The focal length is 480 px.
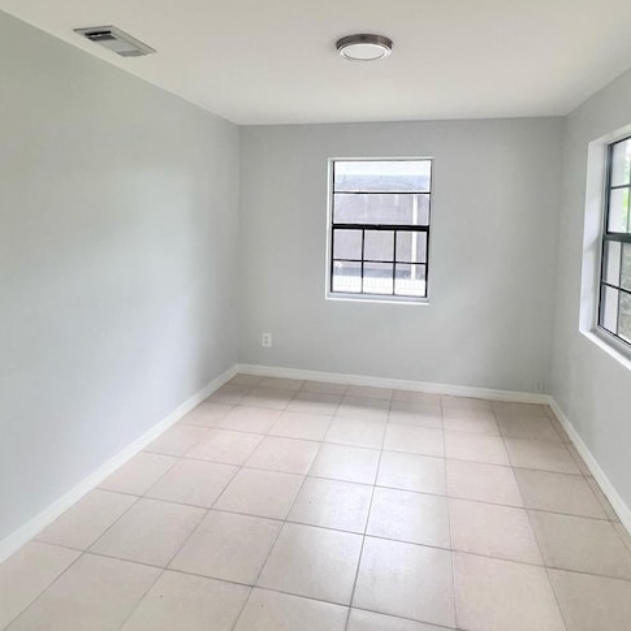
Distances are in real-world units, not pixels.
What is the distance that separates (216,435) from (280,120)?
2.61 meters

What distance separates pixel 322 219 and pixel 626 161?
234 cm

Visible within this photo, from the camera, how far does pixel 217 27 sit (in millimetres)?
2051

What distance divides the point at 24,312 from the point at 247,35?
5.27 ft

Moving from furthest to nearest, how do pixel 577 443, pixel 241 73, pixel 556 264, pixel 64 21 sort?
1. pixel 556 264
2. pixel 577 443
3. pixel 241 73
4. pixel 64 21

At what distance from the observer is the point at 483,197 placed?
12.7 feet

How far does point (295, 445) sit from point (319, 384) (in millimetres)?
1212

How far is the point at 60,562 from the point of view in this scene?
218 cm

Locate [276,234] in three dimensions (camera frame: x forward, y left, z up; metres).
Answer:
(4.40, 0.35, 0.75)

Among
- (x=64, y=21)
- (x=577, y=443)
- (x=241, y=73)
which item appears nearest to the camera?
(x=64, y=21)

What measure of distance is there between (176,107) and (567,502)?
342cm

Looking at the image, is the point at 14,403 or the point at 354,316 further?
the point at 354,316

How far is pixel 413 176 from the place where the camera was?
4112 mm

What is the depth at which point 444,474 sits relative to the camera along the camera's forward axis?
9.55 feet

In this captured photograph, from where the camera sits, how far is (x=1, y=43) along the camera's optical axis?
1.97 meters

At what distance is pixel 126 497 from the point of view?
267 centimetres

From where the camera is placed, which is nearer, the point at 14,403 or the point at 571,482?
the point at 14,403

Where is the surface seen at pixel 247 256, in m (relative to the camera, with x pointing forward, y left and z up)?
(4.50, 0.63, 0.56)

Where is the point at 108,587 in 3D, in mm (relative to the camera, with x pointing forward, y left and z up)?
(2038, 842, -1107)

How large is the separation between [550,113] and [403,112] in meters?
1.12

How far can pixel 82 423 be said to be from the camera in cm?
265

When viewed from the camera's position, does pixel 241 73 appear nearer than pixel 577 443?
Yes

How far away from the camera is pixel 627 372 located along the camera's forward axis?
243cm
